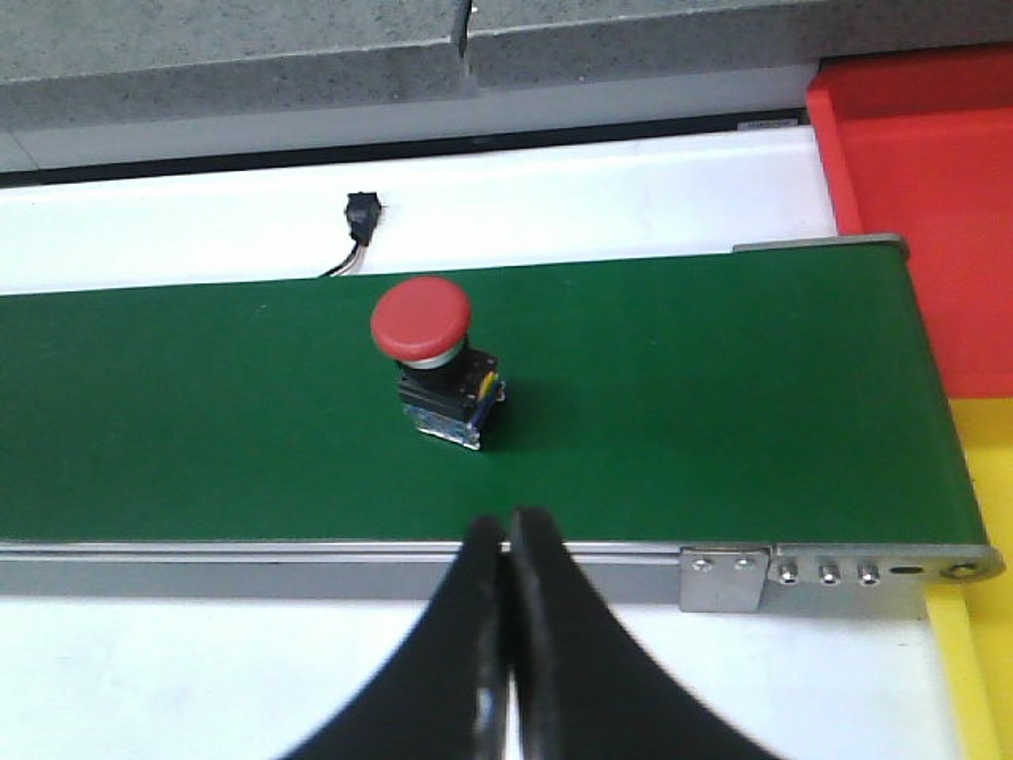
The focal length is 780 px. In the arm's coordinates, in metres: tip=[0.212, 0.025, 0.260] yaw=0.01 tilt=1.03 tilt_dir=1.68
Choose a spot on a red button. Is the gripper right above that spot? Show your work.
Red button: at (424, 322)
Going straight down, the gripper lands: below the image
Offset right in the image ≈ -0.049 m
Offset up in the image ≈ 0.140 m
Image right, in the arm's axes = (cos(yaw), sin(yaw)) = (cos(0.01), sin(0.01)) = (1.000, 0.010)
Image up, in the arm's axes = (-sin(yaw), cos(yaw)) = (-0.010, 1.000)
Move = offset right × image right + offset up × image up = -0.049 × (1.000, 0.010) + 0.140 × (-0.010, 1.000) = (-0.050, 0.140) m
New position = tip + move = (0.212, 0.025) + (-0.050, 0.140) = (0.162, 0.165) m
Distance to move = √((-0.050)² + 0.140²) = 0.149 m
Lined up (within 0.02 m)? 0.149 ≥ 0.02, so no
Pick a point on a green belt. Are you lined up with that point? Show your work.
Green belt: at (713, 412)
Going straight down, the gripper lands: below the image
Offset right in the image ≈ 0.056 m
Offset up in the image ≈ 0.138 m
Image right, in the arm's axes = (cos(yaw), sin(yaw)) = (cos(0.01), sin(0.01)) = (1.000, 0.010)
Image up, in the arm's axes = (-sin(yaw), cos(yaw)) = (-0.010, 1.000)
Move = offset right × image right + offset up × image up = 0.056 × (1.000, 0.010) + 0.138 × (-0.010, 1.000) = (0.055, 0.139) m
New position = tip + move = (0.212, 0.025) + (0.055, 0.139) = (0.267, 0.164) m
Distance to move = √(0.055² + 0.139²) = 0.149 m
Lined up (within 0.02 m)? 0.149 ≥ 0.02, so no
